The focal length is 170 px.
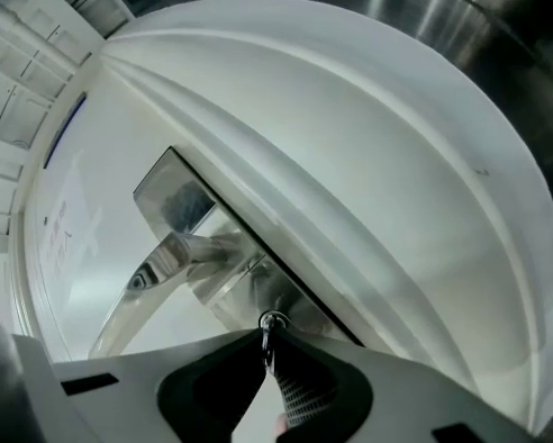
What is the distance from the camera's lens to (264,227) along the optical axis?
12.8 cm

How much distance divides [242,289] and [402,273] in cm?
10.5

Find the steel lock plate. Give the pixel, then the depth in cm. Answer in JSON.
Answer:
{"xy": [202, 231], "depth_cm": 13.1}

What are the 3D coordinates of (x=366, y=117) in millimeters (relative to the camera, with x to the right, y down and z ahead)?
(51, -60, 86)

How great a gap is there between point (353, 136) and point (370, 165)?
0.019 meters

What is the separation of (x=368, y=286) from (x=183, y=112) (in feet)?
0.634

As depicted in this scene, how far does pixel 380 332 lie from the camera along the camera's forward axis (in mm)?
89

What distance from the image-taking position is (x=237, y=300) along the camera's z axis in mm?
116

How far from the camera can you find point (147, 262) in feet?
0.233

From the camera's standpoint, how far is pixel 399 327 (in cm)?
7.8

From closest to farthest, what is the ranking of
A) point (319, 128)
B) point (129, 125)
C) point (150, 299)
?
point (150, 299) < point (319, 128) < point (129, 125)

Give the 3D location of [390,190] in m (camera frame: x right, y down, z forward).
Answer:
(0.061, -0.018, 0.083)

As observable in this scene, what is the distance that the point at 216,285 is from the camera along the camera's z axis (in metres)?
0.121

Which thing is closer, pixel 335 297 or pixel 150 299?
pixel 150 299

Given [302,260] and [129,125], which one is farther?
[129,125]

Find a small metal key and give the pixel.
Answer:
(270, 327)

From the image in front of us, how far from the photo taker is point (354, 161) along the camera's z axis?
0.291 ft

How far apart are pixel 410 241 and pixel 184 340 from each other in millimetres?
194

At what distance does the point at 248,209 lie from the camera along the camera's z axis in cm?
13.4
